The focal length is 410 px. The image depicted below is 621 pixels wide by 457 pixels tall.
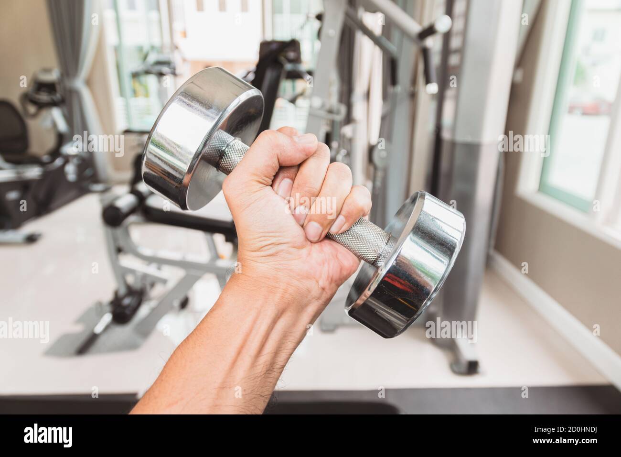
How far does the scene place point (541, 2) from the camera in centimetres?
251

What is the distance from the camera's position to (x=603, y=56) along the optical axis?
2.12 meters

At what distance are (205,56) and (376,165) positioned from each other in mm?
4207

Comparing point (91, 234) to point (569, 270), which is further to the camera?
point (91, 234)

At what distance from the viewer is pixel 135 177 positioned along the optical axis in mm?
2627

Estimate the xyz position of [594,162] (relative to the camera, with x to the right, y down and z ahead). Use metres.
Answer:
(1.53, -0.35, 2.20)

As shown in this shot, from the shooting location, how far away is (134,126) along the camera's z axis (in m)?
5.75

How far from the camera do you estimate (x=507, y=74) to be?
1752 millimetres

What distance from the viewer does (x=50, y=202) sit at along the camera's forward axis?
4223 millimetres

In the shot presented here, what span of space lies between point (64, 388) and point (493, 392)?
1.93 m

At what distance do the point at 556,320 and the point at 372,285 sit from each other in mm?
2147

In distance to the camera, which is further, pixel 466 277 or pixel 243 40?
pixel 243 40

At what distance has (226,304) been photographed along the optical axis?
0.64 metres

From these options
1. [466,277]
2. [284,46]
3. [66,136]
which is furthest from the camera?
[66,136]

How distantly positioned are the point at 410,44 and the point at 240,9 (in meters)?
3.68

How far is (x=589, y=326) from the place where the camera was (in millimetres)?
2027

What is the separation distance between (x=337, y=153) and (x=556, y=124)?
1.40 meters

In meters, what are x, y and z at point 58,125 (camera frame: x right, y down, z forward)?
(-2.61, -1.07, 4.22)

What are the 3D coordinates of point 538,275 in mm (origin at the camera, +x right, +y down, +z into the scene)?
(1393, 285, 2494)

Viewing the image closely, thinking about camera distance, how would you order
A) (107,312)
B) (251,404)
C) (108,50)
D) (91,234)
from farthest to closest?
(108,50), (91,234), (107,312), (251,404)

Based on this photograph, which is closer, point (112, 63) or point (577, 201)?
point (577, 201)

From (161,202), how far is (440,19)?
1.43 meters

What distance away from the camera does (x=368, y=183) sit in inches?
161
